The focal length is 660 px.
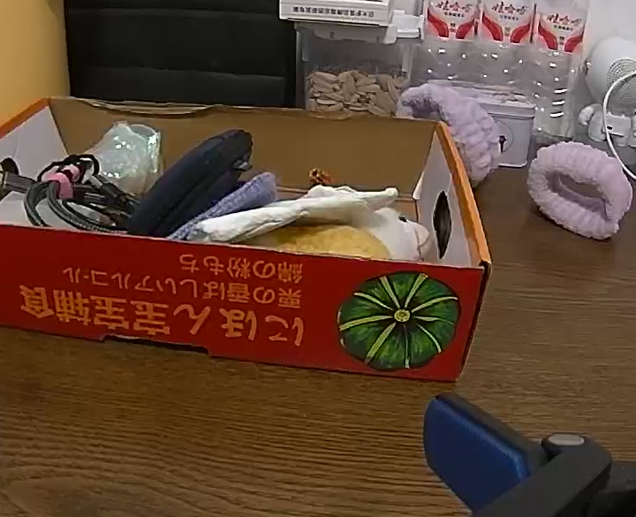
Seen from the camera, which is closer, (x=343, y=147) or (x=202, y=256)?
(x=202, y=256)

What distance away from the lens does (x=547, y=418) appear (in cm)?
31.9

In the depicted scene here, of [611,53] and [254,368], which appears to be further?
[611,53]

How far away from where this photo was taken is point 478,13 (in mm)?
648

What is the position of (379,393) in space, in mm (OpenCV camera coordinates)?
(32, 68, 329)

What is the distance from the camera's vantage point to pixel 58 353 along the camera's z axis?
0.331 m

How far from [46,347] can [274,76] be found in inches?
15.16

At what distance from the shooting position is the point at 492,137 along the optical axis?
55.2 centimetres

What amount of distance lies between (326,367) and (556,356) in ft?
0.459

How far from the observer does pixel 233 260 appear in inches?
12.12

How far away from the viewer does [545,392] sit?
0.337 meters

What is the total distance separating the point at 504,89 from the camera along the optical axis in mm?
647

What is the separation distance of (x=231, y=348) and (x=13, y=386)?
0.115 metres

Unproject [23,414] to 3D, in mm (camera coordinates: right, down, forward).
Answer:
(-140, 77, 288)

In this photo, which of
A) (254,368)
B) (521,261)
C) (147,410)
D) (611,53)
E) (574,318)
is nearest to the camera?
(147,410)

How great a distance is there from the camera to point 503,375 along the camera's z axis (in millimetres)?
349

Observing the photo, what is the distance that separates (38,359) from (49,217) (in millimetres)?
91

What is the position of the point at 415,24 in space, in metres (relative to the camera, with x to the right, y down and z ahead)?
(0.097, -0.219, 0.593)

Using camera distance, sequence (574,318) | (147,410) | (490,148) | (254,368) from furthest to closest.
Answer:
(490,148), (574,318), (254,368), (147,410)

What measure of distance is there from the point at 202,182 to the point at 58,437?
14.6 cm

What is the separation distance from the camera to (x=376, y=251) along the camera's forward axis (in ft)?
1.132

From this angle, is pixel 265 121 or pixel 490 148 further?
pixel 490 148

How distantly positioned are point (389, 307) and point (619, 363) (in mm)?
160
